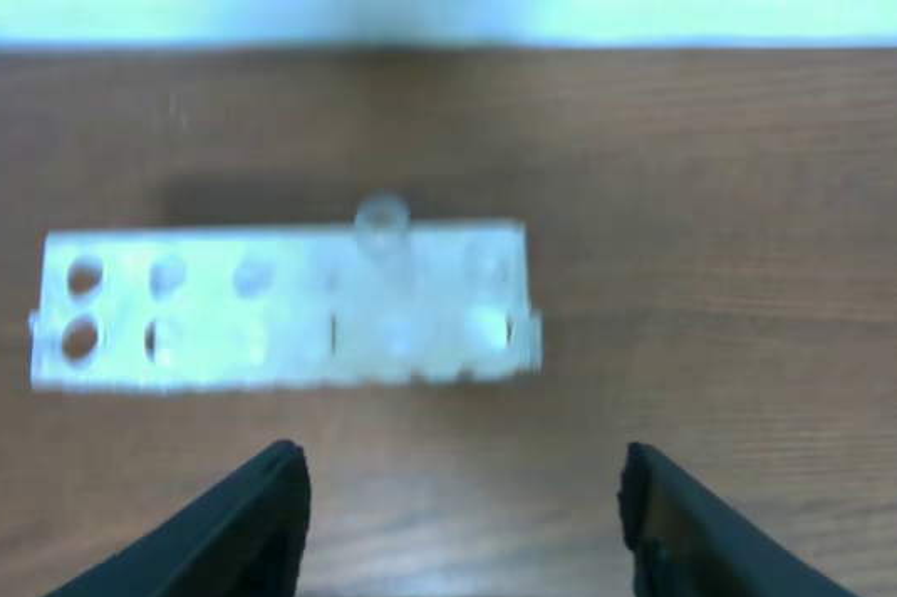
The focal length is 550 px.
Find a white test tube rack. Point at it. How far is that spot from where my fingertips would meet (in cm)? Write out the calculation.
Where the fingertips would meet: at (463, 476), depth: about 9.9 cm
White test tube rack: at (279, 311), depth: about 20.9 cm
Ahead = object depth - fingertip depth = 20.9 - 9.9 = 11.0 cm
Right of the fingertips: about -7.0 cm
Down from the fingertips: about -2.9 cm
Straight-line distance = sqrt(ahead^2 + right^2 + down^2) = sqrt(11.0^2 + (-7.0)^2 + (-2.9)^2) = 13.4 cm
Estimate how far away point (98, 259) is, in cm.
20.8
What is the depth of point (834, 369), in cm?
29.8
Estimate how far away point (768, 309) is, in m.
0.304
